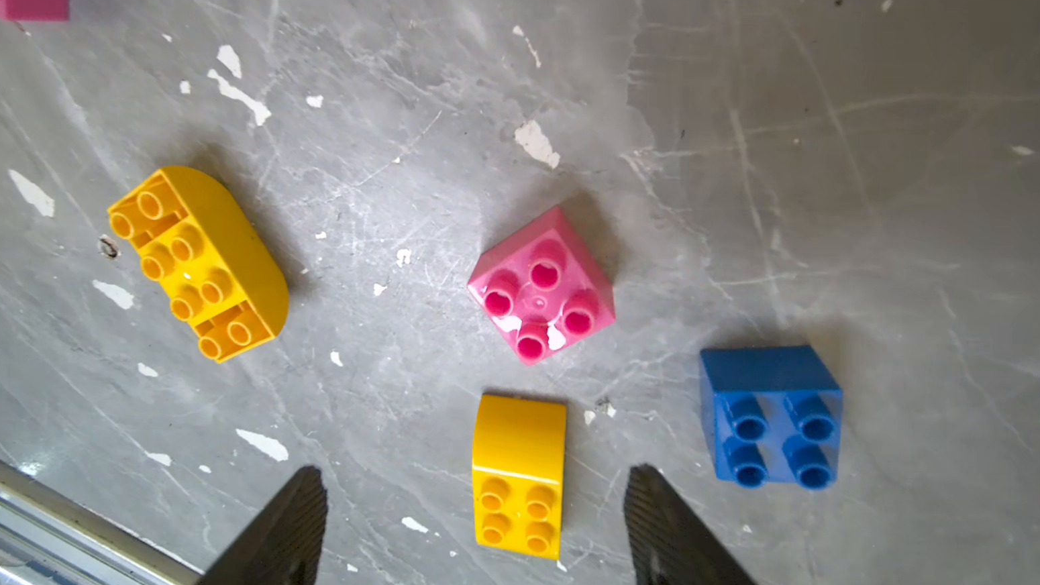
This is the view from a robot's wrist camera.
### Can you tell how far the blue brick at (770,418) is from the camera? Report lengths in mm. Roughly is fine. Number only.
129

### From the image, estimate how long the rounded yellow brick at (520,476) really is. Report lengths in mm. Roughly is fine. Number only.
55

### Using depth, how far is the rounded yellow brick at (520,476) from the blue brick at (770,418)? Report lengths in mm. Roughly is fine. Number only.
79

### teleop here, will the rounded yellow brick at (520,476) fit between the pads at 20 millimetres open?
No.

